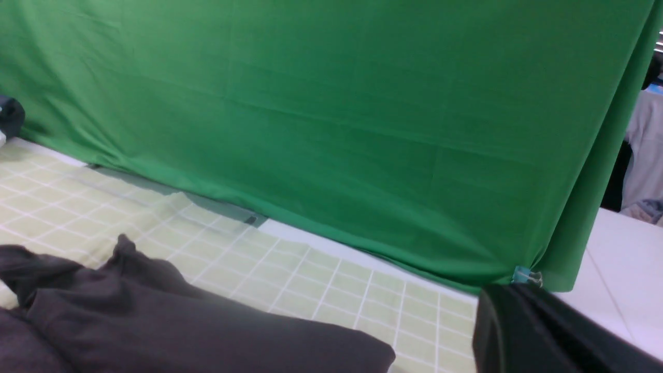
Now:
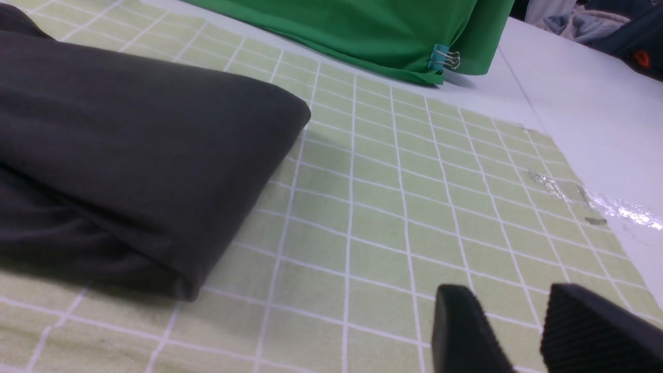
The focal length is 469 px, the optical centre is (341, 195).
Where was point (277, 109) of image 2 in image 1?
[365, 358]
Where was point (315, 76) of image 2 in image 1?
[401, 298]
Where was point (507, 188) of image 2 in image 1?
out of view
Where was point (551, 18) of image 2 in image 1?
[646, 202]
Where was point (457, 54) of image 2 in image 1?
[539, 274]
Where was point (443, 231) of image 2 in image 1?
out of view
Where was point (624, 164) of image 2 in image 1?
out of view
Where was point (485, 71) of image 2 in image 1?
[570, 288]
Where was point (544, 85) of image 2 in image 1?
[639, 293]
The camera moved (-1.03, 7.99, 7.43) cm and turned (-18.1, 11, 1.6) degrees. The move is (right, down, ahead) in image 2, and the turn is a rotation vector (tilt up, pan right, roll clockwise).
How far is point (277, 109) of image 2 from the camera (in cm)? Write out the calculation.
Match in image 1: (365, 358)
Lens distortion: small
Corrected for the turn = (365, 358) rotated by (18.1, -11, -1.6) degrees = (277, 205)
Disparity in y = 205 - 109 = 96 px
Pixels from centre = 205 - 195 = 10 px
Depth = (focal length * move down - pixels from centre * move ahead) / disparity = (469 * 7.99 - 10 * 7.43) / 96 = (3747.31 - 74.3) / 96 = 3673.01 / 96 = 38.3 cm
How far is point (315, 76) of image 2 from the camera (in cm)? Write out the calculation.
Match in image 1: (401, 298)
Lens distortion: small
Corrected for the turn = (401, 298) rotated by (18.1, -11, -1.6) degrees = (310, 147)
Disparity in y = 147 - 76 = 71 px
Pixels from centre = 147 - 195 = -48 px
Depth = (focal length * move down - pixels from centre * move ahead) / disparity = (469 * 7.99 - (-48) * 7.43) / 71 = (3747.31 - (-356.64)) / 71 = 4103.95 / 71 = 57.8 cm
